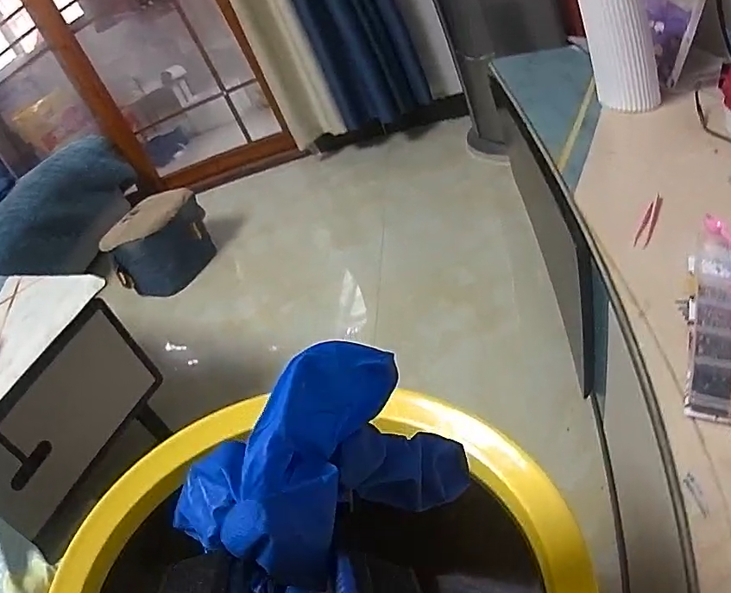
Can you tell how far the spot at (381, 469) is from the camera?
(1) 119 mm (2) 73 mm (3) 312 mm (4) 193 mm
Answer: 1
how far past the spot at (633, 6) is the spot at (138, 179), depth-wise
(1) 957 mm (2) 3278 mm (3) 1771 mm
Answer: 3
For this image, is the spot at (252, 413) less than 470 mm away from the camera?
(1) Yes (2) No
Answer: 1
